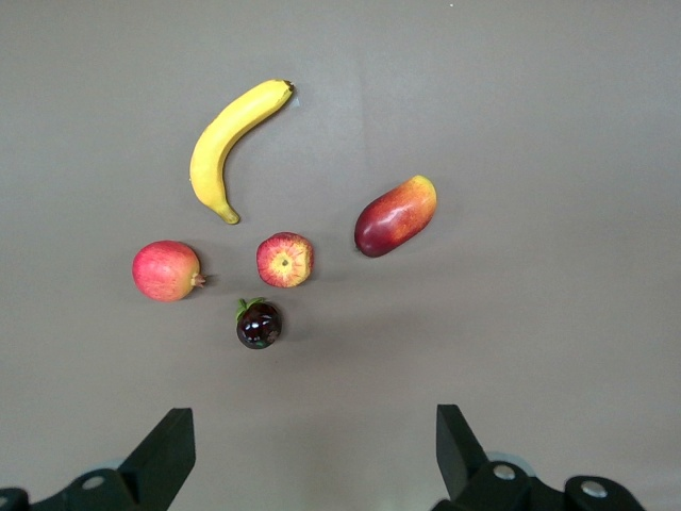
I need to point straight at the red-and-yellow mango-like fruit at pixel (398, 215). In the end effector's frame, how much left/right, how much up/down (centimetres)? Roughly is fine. In the gripper's own frame, pointing the fingers straight at the red-and-yellow mango-like fruit at pixel (398, 215) calls for a shift of 8 centimetres right and 9 centimetres up.
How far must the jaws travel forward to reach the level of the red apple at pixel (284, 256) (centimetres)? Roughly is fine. The red apple at pixel (284, 256): 33 centimetres.
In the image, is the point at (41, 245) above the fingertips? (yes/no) Yes.
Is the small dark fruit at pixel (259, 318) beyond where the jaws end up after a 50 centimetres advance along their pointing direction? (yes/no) no
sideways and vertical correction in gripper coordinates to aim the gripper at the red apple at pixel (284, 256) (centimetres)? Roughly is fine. In the end effector's frame, pointing the fingers straight at the red apple at pixel (284, 256) calls for a shift of 6 centimetres left and 4 centimetres up.
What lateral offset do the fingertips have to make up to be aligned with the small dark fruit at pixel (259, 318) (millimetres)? 98 millimetres left to line up with the small dark fruit at pixel (259, 318).
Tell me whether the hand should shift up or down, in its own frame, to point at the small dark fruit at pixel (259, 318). For pointing at the small dark fruit at pixel (259, 318), the required vertical shift in the end effector's frame is down.
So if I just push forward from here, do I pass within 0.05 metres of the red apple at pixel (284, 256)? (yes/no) no
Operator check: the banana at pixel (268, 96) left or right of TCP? Left, judging by the image.
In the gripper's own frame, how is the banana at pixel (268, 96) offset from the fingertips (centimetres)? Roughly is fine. The hand-frame displacement from the fingertips to the banana at pixel (268, 96) is 8 centimetres left, 23 centimetres up and 34 centimetres forward.
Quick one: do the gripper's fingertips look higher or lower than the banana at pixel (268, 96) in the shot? The gripper's fingertips are lower in the shot.
